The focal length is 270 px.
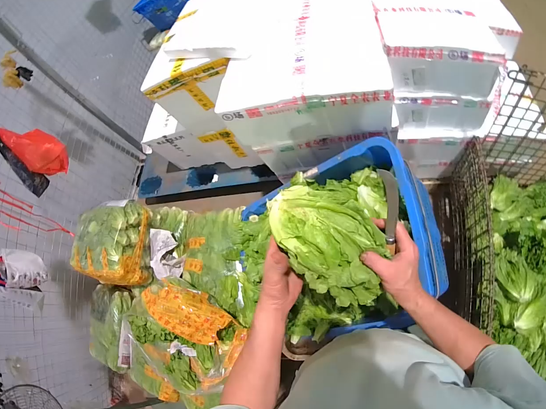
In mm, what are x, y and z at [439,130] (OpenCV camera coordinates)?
(597, -279, 833)

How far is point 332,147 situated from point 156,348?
1247mm

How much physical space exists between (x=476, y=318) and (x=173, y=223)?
1.430 m

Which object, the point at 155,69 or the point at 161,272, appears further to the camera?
the point at 161,272

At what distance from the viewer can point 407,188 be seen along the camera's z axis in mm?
574

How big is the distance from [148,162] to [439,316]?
2217mm

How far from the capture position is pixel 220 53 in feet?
2.516

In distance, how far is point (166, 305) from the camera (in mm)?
941

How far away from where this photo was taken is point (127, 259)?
1138 mm

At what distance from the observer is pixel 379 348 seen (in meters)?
0.311

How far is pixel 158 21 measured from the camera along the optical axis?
1.963 metres

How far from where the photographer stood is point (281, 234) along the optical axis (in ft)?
1.292

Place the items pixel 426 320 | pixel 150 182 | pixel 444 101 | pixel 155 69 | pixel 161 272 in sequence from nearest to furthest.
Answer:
pixel 426 320
pixel 444 101
pixel 155 69
pixel 161 272
pixel 150 182

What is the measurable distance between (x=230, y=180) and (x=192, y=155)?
0.307m

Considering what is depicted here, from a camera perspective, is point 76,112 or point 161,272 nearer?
point 161,272

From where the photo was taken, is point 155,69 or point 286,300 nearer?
point 286,300

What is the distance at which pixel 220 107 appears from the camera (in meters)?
0.697

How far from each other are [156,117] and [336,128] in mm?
1204

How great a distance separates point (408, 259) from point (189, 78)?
2.990 feet

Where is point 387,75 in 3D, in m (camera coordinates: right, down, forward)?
(0.265, -0.314, 0.558)

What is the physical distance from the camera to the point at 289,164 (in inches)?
37.59

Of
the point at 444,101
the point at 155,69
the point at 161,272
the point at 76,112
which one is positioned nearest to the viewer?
the point at 444,101

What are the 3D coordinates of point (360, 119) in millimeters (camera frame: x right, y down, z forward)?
(225, -227, 667)
